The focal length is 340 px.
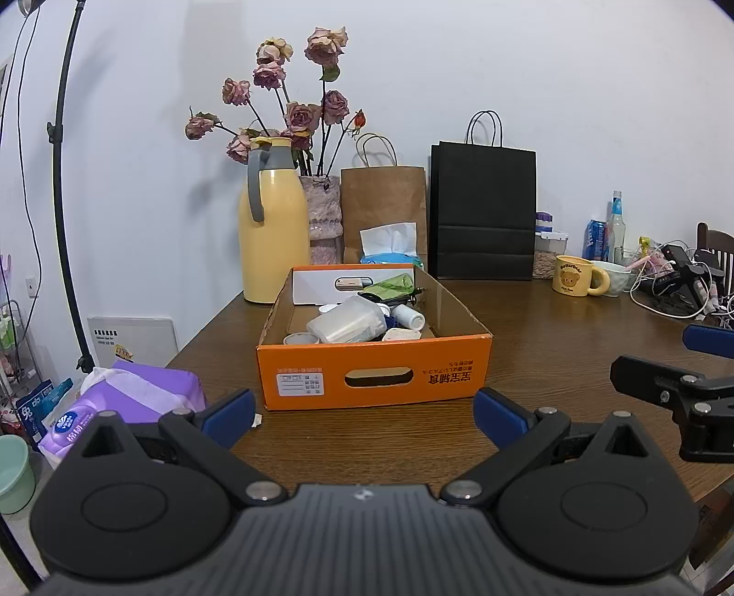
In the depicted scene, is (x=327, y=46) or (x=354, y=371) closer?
(x=354, y=371)

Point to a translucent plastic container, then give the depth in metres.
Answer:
(349, 321), 0.421 metres

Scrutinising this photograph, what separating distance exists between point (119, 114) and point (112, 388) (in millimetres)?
1027

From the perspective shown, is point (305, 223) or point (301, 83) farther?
point (301, 83)

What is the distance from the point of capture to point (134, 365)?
26.2 cm

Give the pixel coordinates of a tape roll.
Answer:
(301, 339)

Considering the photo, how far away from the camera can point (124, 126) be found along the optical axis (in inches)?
30.01

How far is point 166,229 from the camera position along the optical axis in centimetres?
87.8

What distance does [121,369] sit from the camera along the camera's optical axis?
246mm

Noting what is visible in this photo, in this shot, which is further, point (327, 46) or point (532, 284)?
point (532, 284)

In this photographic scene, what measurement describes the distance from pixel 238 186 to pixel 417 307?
1.968ft

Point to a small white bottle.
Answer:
(408, 317)

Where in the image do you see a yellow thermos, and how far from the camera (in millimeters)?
(274, 229), 583 millimeters

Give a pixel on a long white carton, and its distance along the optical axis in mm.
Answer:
[330,287], 609 mm

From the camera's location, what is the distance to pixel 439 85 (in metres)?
0.745

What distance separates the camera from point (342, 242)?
845mm

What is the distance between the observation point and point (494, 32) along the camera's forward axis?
67.7 centimetres

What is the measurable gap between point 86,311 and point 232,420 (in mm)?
1308

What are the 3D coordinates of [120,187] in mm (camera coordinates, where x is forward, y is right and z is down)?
(829, -774, -379)

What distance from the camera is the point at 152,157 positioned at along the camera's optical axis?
80.4 cm

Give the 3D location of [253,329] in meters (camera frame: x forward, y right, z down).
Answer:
(0.519, -0.176, 0.035)

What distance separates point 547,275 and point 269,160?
714 millimetres

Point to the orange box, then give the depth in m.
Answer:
(374, 374), 0.323 m
